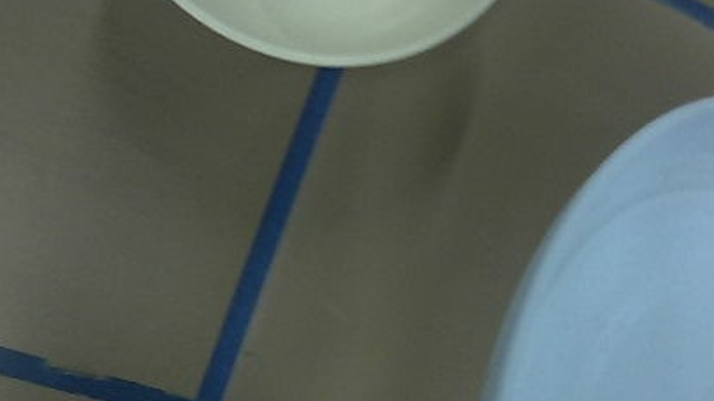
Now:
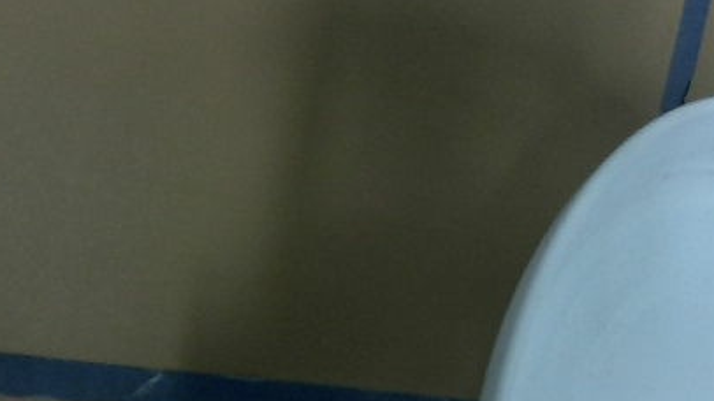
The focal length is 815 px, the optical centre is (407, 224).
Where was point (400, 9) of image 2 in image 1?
hidden
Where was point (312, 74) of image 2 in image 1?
hidden
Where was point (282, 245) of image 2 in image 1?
out of view
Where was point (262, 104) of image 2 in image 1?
hidden
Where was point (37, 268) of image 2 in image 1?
out of view
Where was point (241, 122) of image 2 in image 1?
hidden
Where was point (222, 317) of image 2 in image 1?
out of view
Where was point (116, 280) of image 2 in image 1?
out of view
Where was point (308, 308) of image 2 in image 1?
out of view
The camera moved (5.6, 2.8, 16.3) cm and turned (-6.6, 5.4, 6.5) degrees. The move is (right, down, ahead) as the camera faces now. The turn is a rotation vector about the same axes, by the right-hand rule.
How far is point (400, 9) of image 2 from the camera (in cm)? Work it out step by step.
Match in image 1: hidden, so can't triangulate
Depth ~ 21.7 cm
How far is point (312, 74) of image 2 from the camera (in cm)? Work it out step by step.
Match in image 1: hidden, so can't triangulate
Depth ~ 21.0 cm
